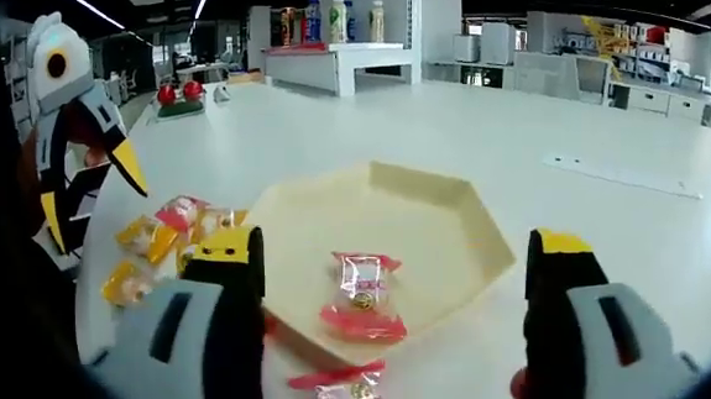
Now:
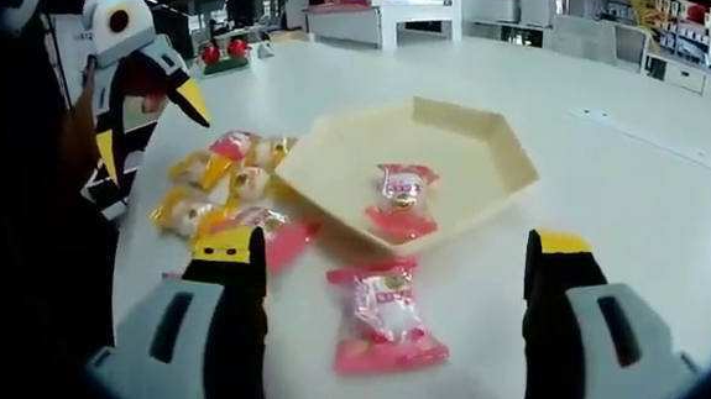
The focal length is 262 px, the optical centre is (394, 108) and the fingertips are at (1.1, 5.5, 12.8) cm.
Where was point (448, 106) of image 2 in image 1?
[410, 173]
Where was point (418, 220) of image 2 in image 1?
[382, 320]
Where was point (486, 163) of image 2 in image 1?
[455, 240]
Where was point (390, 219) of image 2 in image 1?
[349, 322]
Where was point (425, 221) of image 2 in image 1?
[390, 321]
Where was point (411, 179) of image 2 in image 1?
[369, 274]
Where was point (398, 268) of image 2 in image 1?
[364, 374]
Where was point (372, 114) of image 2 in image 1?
[326, 182]
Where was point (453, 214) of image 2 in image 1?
[421, 310]
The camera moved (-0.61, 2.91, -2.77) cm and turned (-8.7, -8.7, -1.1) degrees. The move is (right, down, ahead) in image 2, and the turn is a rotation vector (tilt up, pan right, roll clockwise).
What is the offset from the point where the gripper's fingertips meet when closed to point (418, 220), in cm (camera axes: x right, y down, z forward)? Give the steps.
Match in image 1: (382, 320)
Lens distortion: too large to triangulate
Estimated depth ≈ 15.0 cm
Right of the camera ≈ 1.5 cm
Down from the camera ≈ 6.9 cm
From the fingertips = (right, down, depth) - fingertips = (1.5, 6.9, 15.0) - (1.1, 5.5, 12.8) = (0.4, 1.4, 2.2) cm
Between the fingers? no
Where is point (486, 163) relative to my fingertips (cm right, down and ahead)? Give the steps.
Match in image 1: (455, 240)
Lens distortion: too large to triangulate
Estimated depth ≈ 22.4 cm
Right of the camera ≈ 8.4 cm
Down from the camera ≈ 5.0 cm
From the fingertips = (right, down, depth) - fingertips = (8.4, 5.0, 22.4) - (1.1, 5.5, 12.8) = (7.3, -0.5, 9.6) cm
Between the fingers? no
